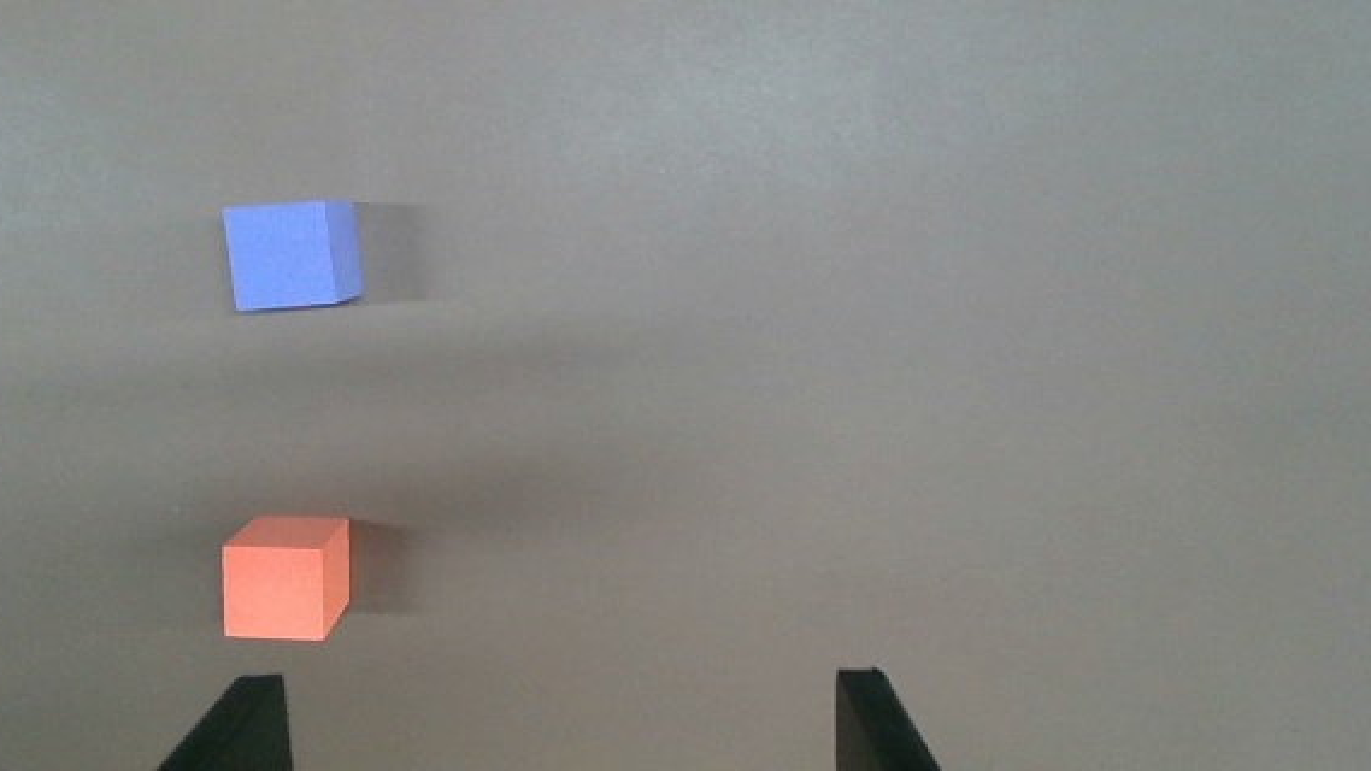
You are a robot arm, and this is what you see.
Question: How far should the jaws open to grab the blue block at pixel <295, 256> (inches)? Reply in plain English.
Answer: 2.9 in wide.

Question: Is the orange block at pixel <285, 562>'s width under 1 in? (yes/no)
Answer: No

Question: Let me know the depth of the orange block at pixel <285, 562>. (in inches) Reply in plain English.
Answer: 22.4 in or so.

